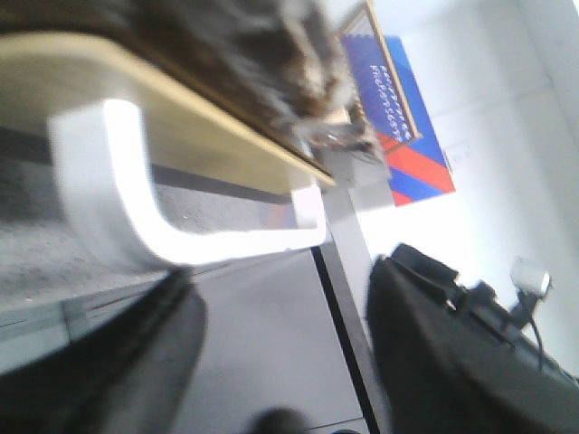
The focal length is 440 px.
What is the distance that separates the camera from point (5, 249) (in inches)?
8.61

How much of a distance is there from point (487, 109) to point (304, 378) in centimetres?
103.2

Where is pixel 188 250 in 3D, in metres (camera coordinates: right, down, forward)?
(-0.020, 0.010, 0.088)

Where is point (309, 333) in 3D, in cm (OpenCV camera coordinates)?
(4.5, 31.6, 103.1)

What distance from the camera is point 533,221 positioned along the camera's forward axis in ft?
4.672

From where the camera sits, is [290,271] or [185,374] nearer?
[185,374]

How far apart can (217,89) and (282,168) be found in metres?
0.076

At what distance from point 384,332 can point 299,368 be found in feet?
3.241

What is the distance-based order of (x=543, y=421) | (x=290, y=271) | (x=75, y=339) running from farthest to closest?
(x=290, y=271), (x=75, y=339), (x=543, y=421)

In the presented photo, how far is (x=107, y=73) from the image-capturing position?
0.067 metres

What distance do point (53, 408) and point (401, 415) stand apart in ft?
0.231

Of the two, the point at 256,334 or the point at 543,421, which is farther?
the point at 256,334

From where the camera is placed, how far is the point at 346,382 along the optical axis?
3.280 feet

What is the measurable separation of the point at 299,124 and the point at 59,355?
0.080 metres

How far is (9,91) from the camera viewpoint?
0.213ft

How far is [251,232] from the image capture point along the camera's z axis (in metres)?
0.127

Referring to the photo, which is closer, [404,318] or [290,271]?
[404,318]

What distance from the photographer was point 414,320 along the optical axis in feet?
0.309

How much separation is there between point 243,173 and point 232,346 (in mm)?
1012

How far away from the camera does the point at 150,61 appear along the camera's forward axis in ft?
0.229

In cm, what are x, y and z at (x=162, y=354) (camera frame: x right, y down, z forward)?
(-2.6, 3.3, 9.2)

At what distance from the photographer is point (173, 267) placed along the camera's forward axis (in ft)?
0.282

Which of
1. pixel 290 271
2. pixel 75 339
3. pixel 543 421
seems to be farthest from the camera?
pixel 290 271
